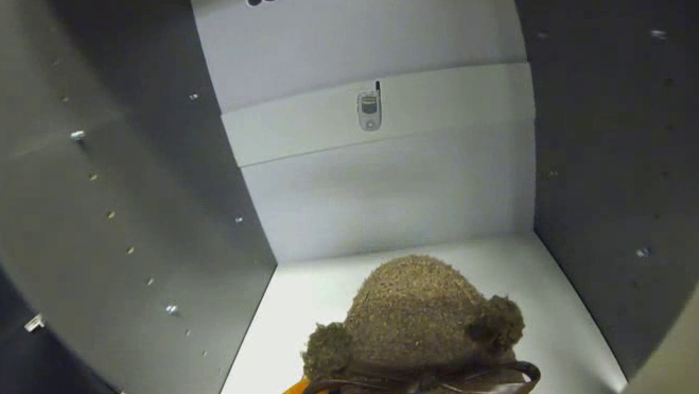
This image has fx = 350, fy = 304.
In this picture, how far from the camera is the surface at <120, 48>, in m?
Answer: Estimated at 0.21 m.
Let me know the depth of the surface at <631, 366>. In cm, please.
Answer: The depth is 16 cm.
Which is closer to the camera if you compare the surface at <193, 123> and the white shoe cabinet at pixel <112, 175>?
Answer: The white shoe cabinet at pixel <112, 175>.
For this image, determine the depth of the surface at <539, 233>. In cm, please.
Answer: I'd say 38 cm.
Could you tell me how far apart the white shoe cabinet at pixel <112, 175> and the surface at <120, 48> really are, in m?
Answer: Looks like 0.12 m.
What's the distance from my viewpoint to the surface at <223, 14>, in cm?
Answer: It's 31 cm away.
